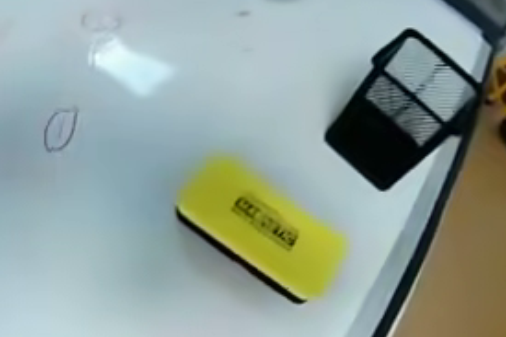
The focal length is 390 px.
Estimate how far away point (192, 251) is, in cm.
25.0
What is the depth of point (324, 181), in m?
0.31
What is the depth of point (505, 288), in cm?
136.4
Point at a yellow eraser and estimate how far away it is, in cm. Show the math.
Pixel: (227, 201)
Edge pixels: (192, 178), (332, 280)
Apparent span = √((332 - 192)² + (280 - 178)²) = 173 px
Actual span ≈ 11.1 cm
Distance from the camera = focal length · actual span / apparent span = 390 · 11.1 / 173 = 25.0 cm
